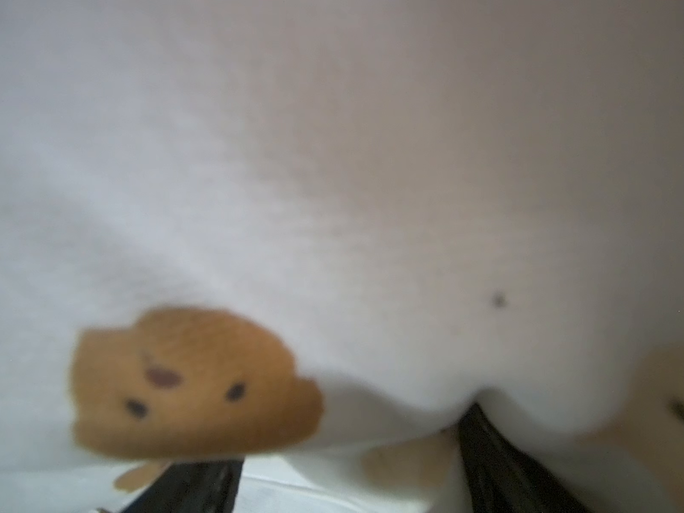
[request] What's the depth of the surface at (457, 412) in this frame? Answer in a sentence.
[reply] The surface at (457, 412) lies at roughly 8 centimeters from the camera.
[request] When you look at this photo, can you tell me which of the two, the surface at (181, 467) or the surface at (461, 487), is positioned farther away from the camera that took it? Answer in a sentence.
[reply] Seen from the camera, of the surface at (181, 467) and the surface at (461, 487) the further one is the surface at (461, 487).
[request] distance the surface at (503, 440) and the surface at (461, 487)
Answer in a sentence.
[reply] The distance of the surface at (503, 440) from the surface at (461, 487) is about 3 centimeters.
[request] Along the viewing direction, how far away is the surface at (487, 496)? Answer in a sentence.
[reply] From the lens, the surface at (487, 496) is about 8 centimeters away.
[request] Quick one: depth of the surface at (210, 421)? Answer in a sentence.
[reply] In camera coordinates, the surface at (210, 421) has a depth of 7 centimeters.
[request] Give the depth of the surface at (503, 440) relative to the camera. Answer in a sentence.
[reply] Relative to the camera, the surface at (503, 440) sits at a depth of 7 centimeters.
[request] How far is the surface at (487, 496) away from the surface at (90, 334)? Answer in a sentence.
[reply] Going straight from the surface at (487, 496) to the surface at (90, 334) covers 11 centimeters.
